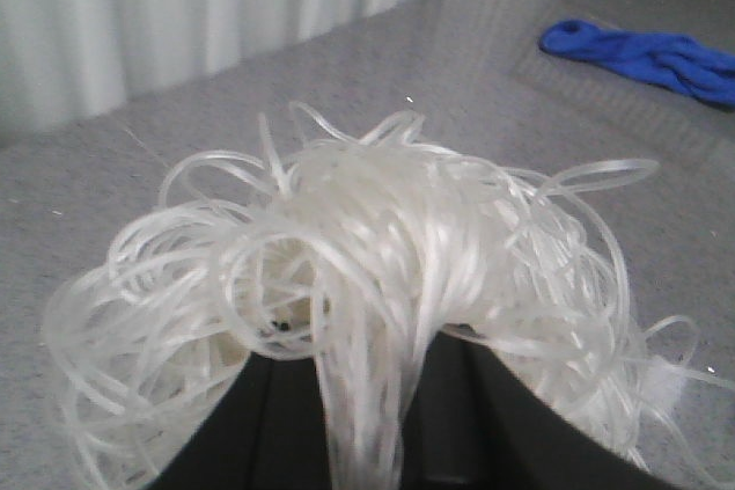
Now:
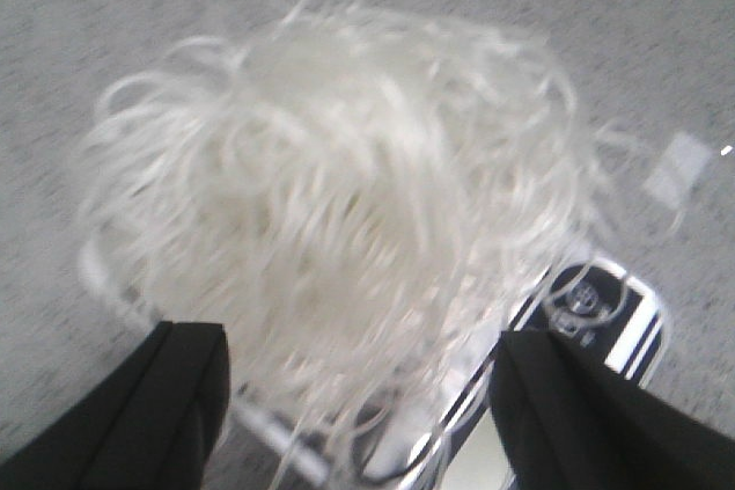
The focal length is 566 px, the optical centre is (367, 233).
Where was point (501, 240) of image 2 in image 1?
hidden
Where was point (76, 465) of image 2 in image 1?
on the gripper
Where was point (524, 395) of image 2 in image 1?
on the gripper
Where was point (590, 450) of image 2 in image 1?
on the gripper
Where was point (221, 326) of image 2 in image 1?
on the gripper
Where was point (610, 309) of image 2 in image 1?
out of view
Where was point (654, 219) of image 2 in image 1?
hidden
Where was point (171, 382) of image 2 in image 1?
on the gripper
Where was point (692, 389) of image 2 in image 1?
out of view
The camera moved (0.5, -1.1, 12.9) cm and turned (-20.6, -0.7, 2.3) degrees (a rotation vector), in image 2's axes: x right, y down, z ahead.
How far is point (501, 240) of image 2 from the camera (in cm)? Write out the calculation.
Same point in image 1: hidden, so can't triangulate
Estimated depth ≈ 22.5 cm
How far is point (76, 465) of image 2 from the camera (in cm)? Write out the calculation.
Same point in image 1: it moves with the camera, so can't triangulate
Estimated depth ≈ 7.1 cm
